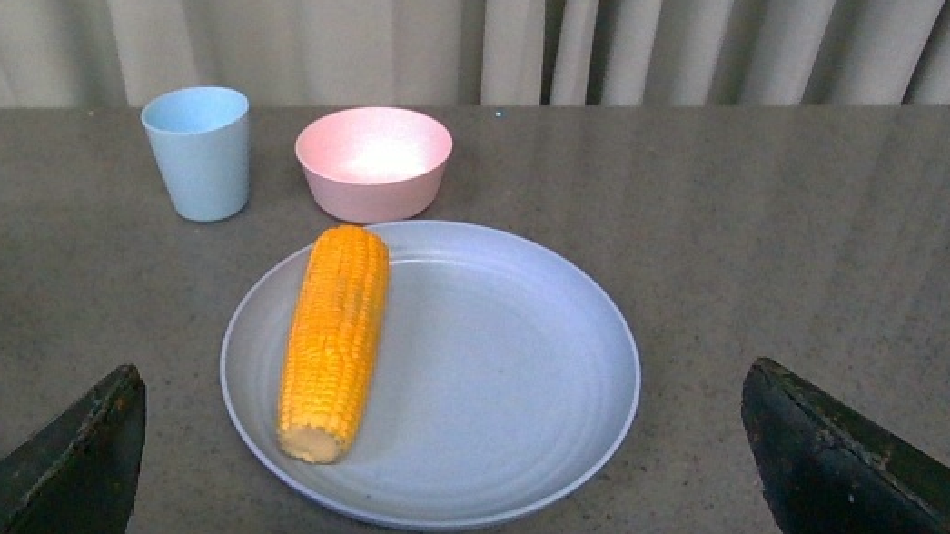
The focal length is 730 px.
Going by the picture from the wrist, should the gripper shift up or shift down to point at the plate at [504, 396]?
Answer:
Down
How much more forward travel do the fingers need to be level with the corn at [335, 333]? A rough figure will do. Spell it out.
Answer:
Two hundred twenty-three millimetres
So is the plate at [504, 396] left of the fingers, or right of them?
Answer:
Right
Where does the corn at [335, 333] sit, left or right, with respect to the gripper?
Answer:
Left
